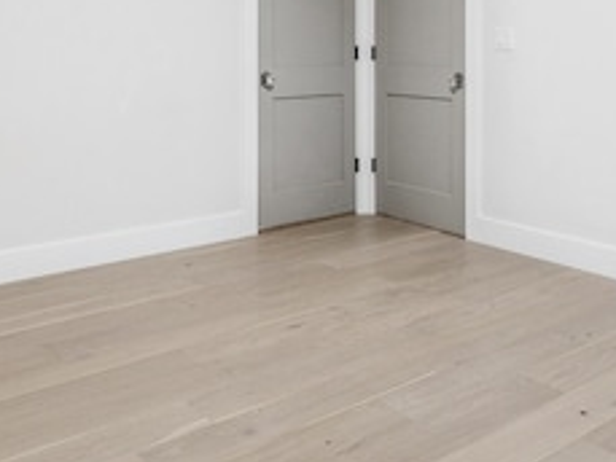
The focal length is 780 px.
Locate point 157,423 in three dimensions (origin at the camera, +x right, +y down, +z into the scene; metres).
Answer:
(-0.46, 0.58, 2.66)

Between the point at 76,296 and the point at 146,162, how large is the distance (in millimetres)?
908

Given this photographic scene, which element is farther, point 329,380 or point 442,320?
point 442,320

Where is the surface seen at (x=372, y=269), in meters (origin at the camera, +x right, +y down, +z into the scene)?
(0.36, 0.18, 4.18)

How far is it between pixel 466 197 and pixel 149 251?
6.06ft

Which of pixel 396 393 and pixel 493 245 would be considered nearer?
pixel 396 393

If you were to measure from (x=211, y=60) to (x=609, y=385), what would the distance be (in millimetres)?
2884

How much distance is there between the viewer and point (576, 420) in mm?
2537

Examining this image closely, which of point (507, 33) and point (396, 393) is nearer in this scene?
point (396, 393)

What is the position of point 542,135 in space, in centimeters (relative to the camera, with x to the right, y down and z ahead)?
(129, -53, 416)

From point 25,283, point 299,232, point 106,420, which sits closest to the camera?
point 106,420

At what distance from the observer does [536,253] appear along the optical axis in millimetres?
4280

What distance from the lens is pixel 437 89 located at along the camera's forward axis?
477cm

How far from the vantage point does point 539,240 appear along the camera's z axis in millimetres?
4255

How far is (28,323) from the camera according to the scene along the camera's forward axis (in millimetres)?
3558

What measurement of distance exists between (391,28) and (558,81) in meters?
1.39

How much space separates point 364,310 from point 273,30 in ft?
6.78

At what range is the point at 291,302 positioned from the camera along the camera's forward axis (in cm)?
372

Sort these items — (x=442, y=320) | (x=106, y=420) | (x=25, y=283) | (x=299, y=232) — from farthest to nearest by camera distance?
(x=299, y=232)
(x=25, y=283)
(x=442, y=320)
(x=106, y=420)

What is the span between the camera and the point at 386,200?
5.33 metres

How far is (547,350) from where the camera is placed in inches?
121

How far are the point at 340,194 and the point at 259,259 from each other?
1117 mm

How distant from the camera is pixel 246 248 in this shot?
4646 mm
